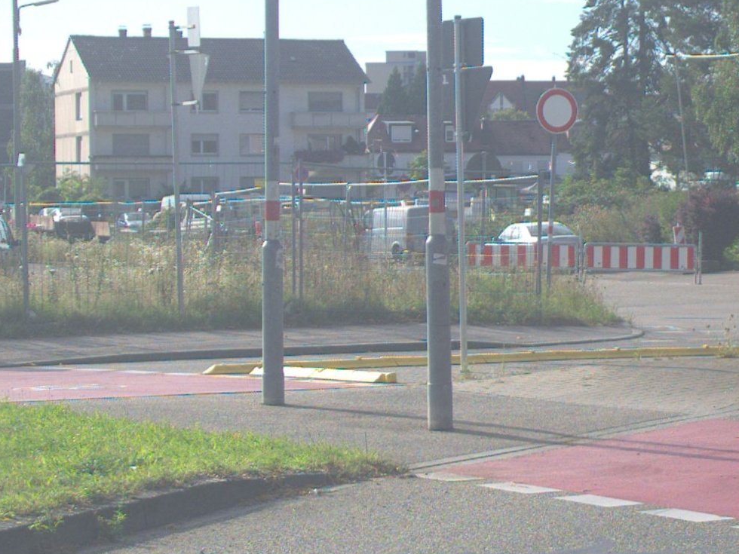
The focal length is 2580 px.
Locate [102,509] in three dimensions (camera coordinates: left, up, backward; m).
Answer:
(1.22, -1.06, -11.89)

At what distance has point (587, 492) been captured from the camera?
1385 centimetres

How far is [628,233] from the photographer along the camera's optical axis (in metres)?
74.8

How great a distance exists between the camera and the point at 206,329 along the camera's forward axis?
30.1 m

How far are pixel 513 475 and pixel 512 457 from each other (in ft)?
3.72

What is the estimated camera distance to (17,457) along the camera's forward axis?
14.2 metres

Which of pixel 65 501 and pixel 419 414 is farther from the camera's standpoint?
pixel 419 414

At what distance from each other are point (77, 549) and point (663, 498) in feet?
11.5

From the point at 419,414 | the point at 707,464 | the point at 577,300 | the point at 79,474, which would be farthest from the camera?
the point at 577,300

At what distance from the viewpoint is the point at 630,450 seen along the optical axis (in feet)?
53.6

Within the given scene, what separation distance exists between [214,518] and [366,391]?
8.41 meters

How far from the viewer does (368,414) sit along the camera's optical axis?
18725mm

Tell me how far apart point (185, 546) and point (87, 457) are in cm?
247

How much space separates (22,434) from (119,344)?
485 inches

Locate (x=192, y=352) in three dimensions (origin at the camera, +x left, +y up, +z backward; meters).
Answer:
(1.86, -0.78, -27.26)

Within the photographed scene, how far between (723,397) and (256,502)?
25.0ft

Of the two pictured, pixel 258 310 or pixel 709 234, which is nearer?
pixel 258 310

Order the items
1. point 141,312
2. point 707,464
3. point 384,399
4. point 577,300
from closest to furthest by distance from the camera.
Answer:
point 707,464, point 384,399, point 141,312, point 577,300

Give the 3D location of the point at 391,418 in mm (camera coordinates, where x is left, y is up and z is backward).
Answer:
(-156, -1002, -18437)

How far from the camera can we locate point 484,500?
1352 cm

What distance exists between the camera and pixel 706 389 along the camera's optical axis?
66.1ft

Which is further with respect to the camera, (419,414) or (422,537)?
(419,414)

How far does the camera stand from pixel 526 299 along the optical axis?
108 ft
